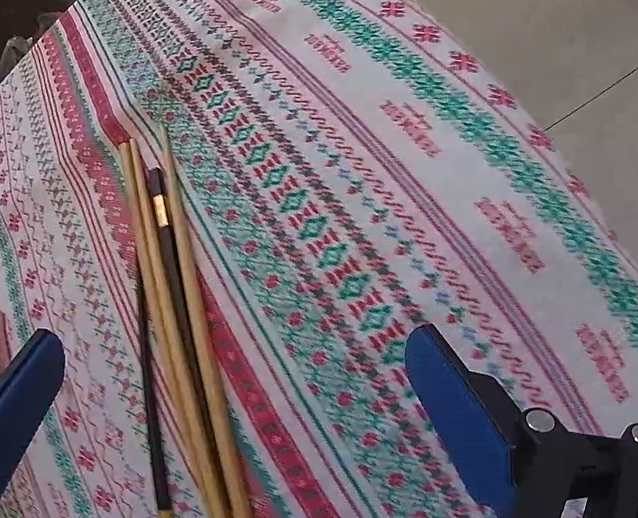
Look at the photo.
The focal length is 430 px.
Of the surface at column 48, row 5 and the surface at column 323, row 160, the camera is closer to the surface at column 323, row 160.
Along the camera's viewing axis, the surface at column 97, row 96 is 27.4 cm out.
By my estimate, the surface at column 378, row 409 is 17.7 cm from the camera.
As for the surface at column 489, row 38 and the surface at column 316, row 180, the farther away is the surface at column 489, row 38.
The surface at column 138, row 180 is at a depth of 24.7 cm.
